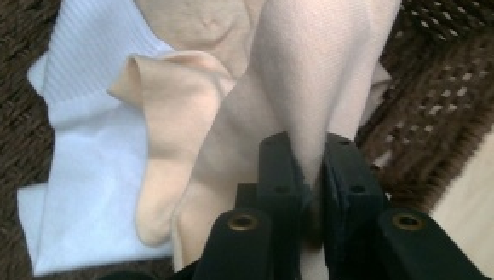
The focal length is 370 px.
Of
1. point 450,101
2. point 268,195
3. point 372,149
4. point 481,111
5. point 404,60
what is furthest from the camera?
point 404,60

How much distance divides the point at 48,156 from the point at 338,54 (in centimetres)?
18.9

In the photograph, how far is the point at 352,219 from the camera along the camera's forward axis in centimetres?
7.4

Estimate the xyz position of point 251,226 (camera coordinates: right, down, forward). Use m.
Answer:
(0.001, 0.016, 0.070)

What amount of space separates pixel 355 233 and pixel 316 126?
0.098 feet

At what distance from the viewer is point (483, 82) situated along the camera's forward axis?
0.19 m

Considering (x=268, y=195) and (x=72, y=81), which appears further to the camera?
(x=72, y=81)

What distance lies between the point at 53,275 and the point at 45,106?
9.5 cm

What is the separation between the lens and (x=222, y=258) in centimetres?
6.1

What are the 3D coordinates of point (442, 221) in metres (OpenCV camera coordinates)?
(0.155, 0.064, 0.284)

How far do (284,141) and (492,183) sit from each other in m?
0.29

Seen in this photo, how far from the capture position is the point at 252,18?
0.756ft

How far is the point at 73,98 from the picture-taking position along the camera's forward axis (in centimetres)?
20.4

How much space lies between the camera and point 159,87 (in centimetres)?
18.3

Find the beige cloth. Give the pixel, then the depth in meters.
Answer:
[308,64], 0.089 meters

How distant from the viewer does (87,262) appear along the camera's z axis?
0.20m

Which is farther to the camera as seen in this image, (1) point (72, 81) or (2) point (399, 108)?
(2) point (399, 108)

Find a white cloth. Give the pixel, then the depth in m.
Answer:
[82, 183], 0.209 m

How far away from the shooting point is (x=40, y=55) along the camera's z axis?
222mm
